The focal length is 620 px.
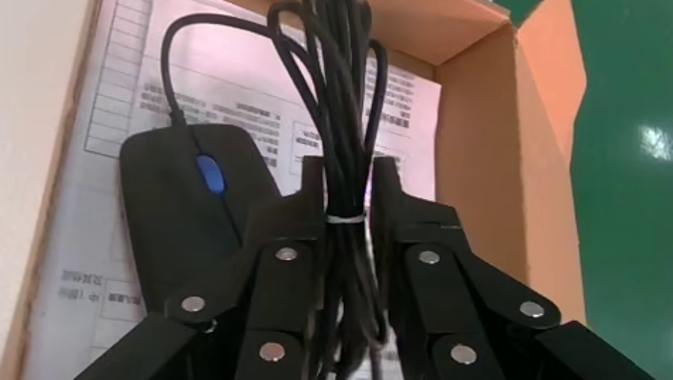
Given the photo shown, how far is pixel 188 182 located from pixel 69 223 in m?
0.042

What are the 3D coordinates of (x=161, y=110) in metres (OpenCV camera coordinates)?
(-0.065, -0.030, 0.228)

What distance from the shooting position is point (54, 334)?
194 mm

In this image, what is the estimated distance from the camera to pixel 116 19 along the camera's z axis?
0.228m

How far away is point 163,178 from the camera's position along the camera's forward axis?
210 mm

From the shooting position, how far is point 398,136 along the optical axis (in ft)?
0.923

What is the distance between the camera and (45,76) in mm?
217

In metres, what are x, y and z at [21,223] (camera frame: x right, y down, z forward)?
(-0.106, 0.011, 0.204)

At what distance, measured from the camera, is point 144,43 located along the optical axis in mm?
232

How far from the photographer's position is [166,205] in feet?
0.676

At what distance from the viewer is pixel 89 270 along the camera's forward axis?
203mm

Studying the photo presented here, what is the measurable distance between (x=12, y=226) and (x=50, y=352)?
0.145ft

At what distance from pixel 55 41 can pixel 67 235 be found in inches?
2.87

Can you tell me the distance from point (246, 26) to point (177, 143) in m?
0.065

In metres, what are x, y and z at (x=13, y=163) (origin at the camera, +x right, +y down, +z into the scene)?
(-0.111, -0.009, 0.206)

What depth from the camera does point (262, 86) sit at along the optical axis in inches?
9.85
